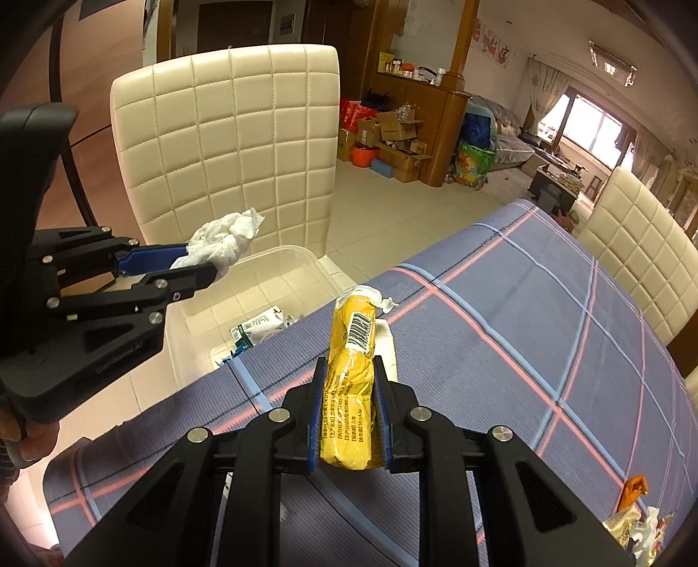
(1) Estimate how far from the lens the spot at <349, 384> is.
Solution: About 0.3 ft.
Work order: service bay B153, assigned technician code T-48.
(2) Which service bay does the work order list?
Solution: The work order lists service bay B153.
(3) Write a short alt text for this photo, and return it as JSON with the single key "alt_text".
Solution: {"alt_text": "Black gripper jaws around a crumpled wrapper at a cloth-covered table, with a plastic bin beside it and a living space behind."}
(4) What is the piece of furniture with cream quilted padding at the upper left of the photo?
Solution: A chair
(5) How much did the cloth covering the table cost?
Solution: The photo can't show what the tablecloth cost, so I can't tell.
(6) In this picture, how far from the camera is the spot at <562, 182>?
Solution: About 6.9 ft.
